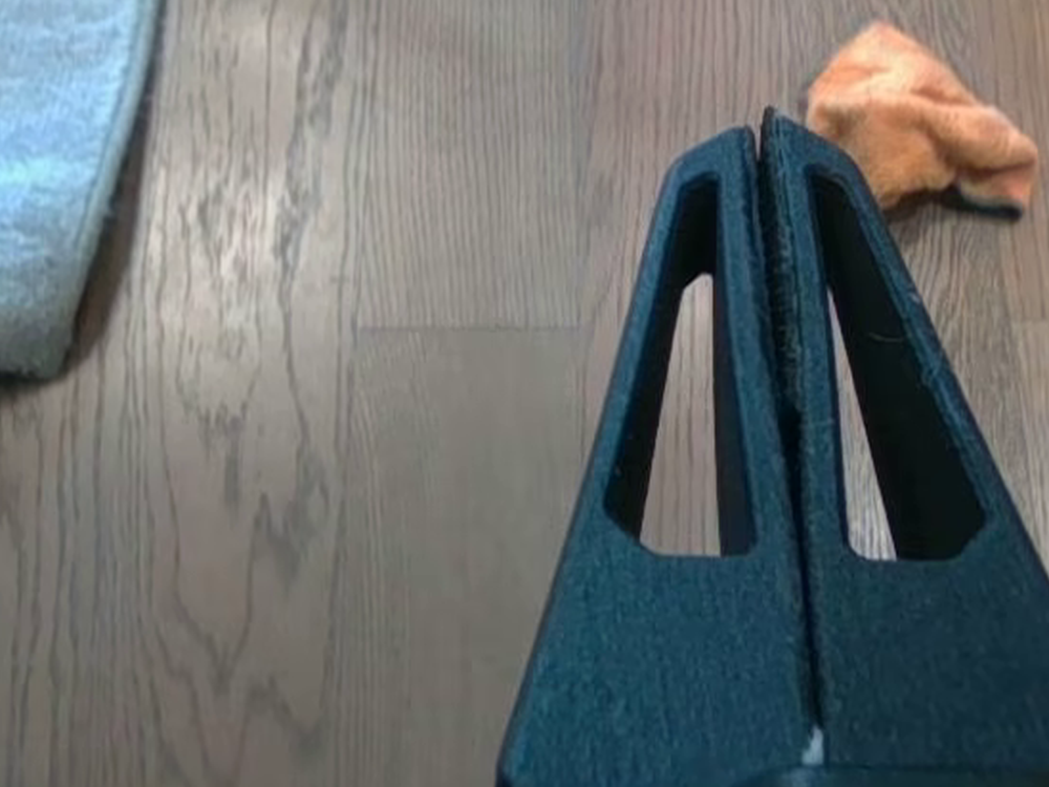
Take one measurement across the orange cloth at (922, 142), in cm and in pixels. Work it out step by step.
Actual size ~ 13.7 cm
Opposite edges: (829, 61), (1000, 211)
Size in pixels = sqrt((1000 - 829)**2 + (211 - 61)**2) = 227 px
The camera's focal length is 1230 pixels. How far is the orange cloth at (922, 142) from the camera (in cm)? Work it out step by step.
Distance = focal length * actual size / size in pixels = 1230 * 13.7 / 227 = 74.2 cm
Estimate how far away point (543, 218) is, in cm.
73.1
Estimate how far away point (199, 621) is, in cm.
63.8
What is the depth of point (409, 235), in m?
0.72
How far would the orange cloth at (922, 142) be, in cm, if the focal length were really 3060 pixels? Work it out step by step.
Distance = focal length * actual size / size in pixels = 3060 * 13.7 / 227 = 184.7 cm
